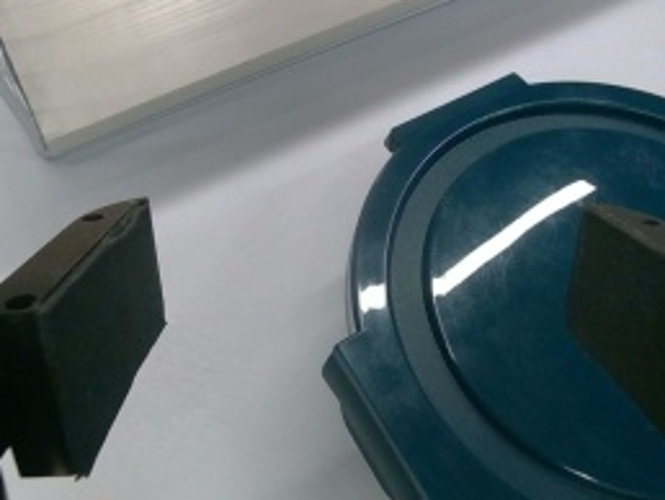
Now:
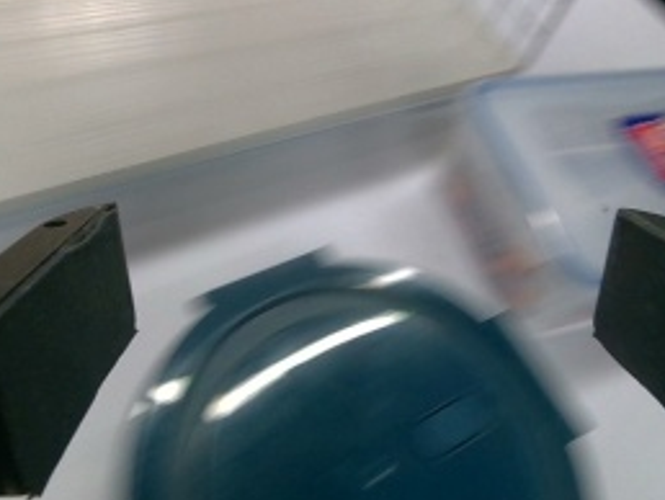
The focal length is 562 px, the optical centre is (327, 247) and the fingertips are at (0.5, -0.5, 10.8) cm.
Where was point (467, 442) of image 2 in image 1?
out of view
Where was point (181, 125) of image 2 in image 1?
[331, 0]
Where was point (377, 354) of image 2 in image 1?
[607, 165]
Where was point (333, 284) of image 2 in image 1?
[543, 103]
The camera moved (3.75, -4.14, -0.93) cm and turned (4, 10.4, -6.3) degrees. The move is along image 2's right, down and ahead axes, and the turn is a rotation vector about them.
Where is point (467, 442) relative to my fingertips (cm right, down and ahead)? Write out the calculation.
Match in image 1: out of view, so can't triangulate
Estimated depth ≈ 18.0 cm
Right of the camera = (x - centre x) * depth / focal length = (467 - 327) * 18.0 / 562 = 4.5 cm
Down from the camera = (y - centre y) * depth / focal length = (442 - 247) * 18.0 / 562 = 6.2 cm
Offset = (right, down, depth) - fingertips = (4.5, 6.2, 18.0) - (0.5, -0.5, 10.8) = (4.0, 6.7, 7.2) cm
If I closed now, would that point be between the fingertips? no
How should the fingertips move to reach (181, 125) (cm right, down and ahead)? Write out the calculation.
Match in image 1: (331, 0)
Lens distortion: small
Corrected for the turn = (331, 0) rotated by (-4, -10.4, 6.3) degrees = (254, 39)
Disparity in y = 39 - 125 = -86 px
Pixels from centre = 39 - 247 = -208 px
Depth = (focal length * move down - pixels from centre * move ahead) / disparity = (562 * (-4.14) - (-208) * (-0.93)) / (-86) = (-2326.68 - 193.44) / (-86) = -2520.12 / (-86) = 29.3 cm
Right of the camera = (x - centre x) * depth / focal length = (181 - 327) * 29.3 / 562 = -7.6 cm
Down from the camera = (y - centre y) * depth / focal length = (125 - 247) * 29.3 / 562 = -6.4 cm
Offset = (right, down, depth) - fingertips = (-7.6, -6.4, 29.3) - (0.5, -0.5, 10.8) = (-8.1, -5.9, 18.5) cm
If I closed now, would that point be between the fingertips? no
